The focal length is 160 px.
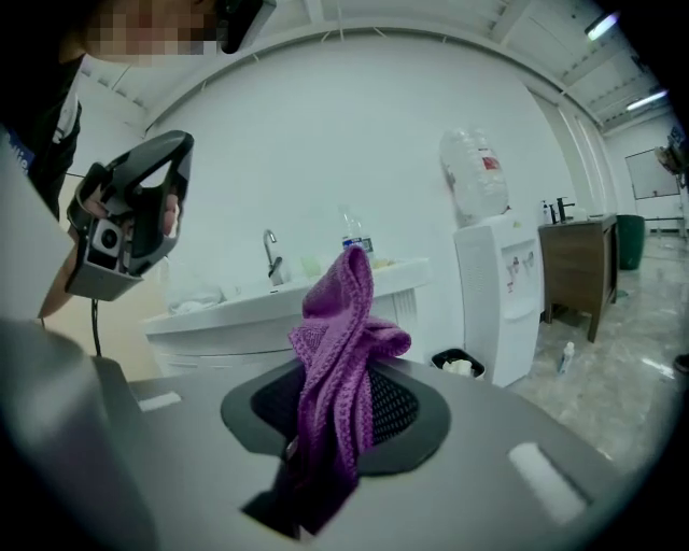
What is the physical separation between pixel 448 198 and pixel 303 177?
2.612 feet

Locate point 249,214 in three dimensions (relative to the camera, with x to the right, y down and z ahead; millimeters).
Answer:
(-530, -324, 816)

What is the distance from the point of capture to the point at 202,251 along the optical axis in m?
0.852

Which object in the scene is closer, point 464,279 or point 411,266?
point 411,266

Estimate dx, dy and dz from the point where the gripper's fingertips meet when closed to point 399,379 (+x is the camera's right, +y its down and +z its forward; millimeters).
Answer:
(34, -2, -40)

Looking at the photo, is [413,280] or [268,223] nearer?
[413,280]

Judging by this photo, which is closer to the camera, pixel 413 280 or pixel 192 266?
pixel 413 280

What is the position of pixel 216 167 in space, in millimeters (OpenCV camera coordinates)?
(-830, -689, 797)

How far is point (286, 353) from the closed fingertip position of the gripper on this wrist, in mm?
321

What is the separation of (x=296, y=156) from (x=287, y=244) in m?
0.504

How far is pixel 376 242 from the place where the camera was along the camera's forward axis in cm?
80.1

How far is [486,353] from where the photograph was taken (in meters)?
0.594

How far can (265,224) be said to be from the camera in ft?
2.683

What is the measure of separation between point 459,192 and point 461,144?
226mm

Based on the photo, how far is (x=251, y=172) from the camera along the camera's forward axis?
0.794 m

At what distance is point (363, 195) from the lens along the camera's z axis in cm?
78.3

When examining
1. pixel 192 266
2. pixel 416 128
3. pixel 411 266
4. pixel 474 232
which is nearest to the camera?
pixel 411 266

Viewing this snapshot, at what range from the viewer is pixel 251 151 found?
0.780 meters

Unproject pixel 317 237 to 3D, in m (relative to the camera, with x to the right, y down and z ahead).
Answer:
(-0.133, -0.177, 0.811)

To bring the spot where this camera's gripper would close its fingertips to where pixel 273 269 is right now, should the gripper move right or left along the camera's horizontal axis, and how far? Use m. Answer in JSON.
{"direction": "left", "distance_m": 0.315}

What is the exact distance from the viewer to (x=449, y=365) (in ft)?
2.204

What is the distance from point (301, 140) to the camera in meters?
0.765

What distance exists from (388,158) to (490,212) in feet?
1.887

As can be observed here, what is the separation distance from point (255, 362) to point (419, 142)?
48.53 inches

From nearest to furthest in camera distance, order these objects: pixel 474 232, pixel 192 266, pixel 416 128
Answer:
pixel 474 232 → pixel 416 128 → pixel 192 266

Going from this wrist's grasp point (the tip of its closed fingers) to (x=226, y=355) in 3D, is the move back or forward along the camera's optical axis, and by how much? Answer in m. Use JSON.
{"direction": "forward", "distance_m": 0.266}

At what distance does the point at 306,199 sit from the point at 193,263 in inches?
34.55
